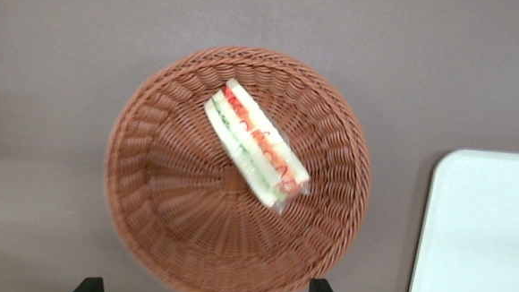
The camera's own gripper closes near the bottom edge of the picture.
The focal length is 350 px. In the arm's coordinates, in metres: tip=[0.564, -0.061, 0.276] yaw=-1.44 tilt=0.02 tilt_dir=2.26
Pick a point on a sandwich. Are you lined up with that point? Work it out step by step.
Sandwich: at (255, 145)
Spot straight below the gripper: (227, 177)
Offset right in the picture ~ 0.030 m
Offset up in the picture ~ 0.046 m
Picture right, in the arm's axes = (cos(yaw), sin(yaw)) = (cos(-1.44), sin(-1.44)) = (0.130, -0.991)
Picture up, in the arm's axes = (-sin(yaw), cos(yaw)) = (0.991, 0.130)
Move = offset right * picture right + offset up * picture up = 0.030 * (0.130, -0.991) + 0.046 * (0.991, 0.130) = (0.049, -0.024) m
Target = tip + move = (0.564, -0.061) + (0.049, -0.024) = (0.613, -0.085) m
Length of the move = sqrt(0.049**2 + (-0.024)**2) = 0.055 m
Lined up (within 0.02 m)? 0.055 >= 0.02, so no
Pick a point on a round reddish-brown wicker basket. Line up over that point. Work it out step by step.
Round reddish-brown wicker basket: at (152, 212)
Spot straight below the gripper: (227, 177)
Offset right in the picture ~ -0.095 m
Offset up in the picture ~ -0.044 m
Picture right, in the arm's axes = (cos(yaw), sin(yaw)) = (cos(-1.44), sin(-1.44)) = (0.130, -0.991)
Picture up, in the arm's axes = (-sin(yaw), cos(yaw)) = (0.991, 0.130)
Move = offset right * picture right + offset up * picture up = -0.095 * (0.130, -0.991) + (-0.044) * (0.991, 0.130) = (-0.056, 0.088) m
Target = tip + move = (0.564, -0.061) + (-0.056, 0.088) = (0.508, 0.027) m
Length of the move = sqrt((-0.056)**2 + 0.088**2) = 0.104 m
Lined up before moving (within 0.02 m)? 0.104 >= 0.02, so no
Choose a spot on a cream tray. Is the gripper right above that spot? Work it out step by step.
Cream tray: at (473, 248)
Spot straight below the gripper: (227, 177)
Offset right in the picture ~ 0.321 m
Offset up in the picture ~ -0.103 m
Picture right, in the arm's axes = (cos(yaw), sin(yaw)) = (cos(-1.44), sin(-1.44)) = (0.130, -0.991)
Picture up, in the arm's axes = (-sin(yaw), cos(yaw)) = (0.991, 0.130)
Move = offset right * picture right + offset up * picture up = 0.321 * (0.130, -0.991) + (-0.103) * (0.991, 0.130) = (-0.060, -0.332) m
Target = tip + move = (0.564, -0.061) + (-0.060, -0.332) = (0.504, -0.393) m
Length of the move = sqrt((-0.060)**2 + (-0.332)**2) = 0.337 m
Lined up (within 0.02 m)? 0.337 >= 0.02, so no
